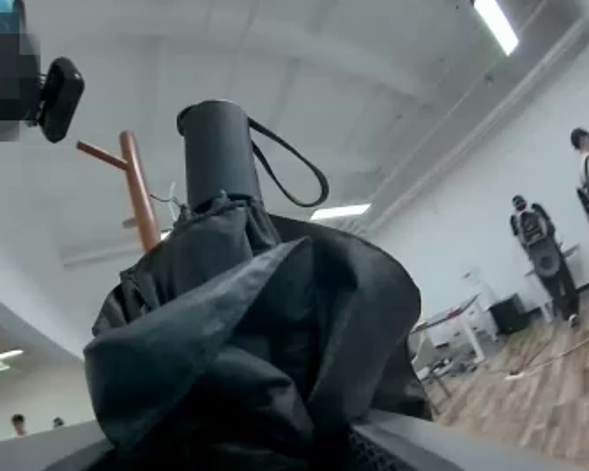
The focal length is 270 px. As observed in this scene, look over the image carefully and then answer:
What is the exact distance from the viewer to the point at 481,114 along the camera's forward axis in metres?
3.73

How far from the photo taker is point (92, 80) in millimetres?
2126

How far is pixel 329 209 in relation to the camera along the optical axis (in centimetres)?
439.5

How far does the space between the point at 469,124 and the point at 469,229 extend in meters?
1.70

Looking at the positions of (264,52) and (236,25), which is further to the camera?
(264,52)

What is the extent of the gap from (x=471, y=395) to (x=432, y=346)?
0.75 metres

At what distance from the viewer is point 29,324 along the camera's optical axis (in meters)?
1.90

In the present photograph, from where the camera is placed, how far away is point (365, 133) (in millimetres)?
4442

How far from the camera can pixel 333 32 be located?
2.80 meters

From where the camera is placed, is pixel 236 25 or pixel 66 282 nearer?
pixel 236 25

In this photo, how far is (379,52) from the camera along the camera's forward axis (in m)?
3.19

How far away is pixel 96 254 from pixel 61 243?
0.64 metres

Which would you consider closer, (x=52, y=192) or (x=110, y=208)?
(x=52, y=192)

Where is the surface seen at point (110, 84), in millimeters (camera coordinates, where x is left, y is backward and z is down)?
(1832, -2255, -1652)

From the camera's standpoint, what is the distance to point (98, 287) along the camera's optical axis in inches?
172.86

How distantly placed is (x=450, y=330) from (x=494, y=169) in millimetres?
2856

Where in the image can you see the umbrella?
(237, 367)

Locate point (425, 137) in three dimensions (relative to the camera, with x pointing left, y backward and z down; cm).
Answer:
(-229.1, -450.4, -173.3)
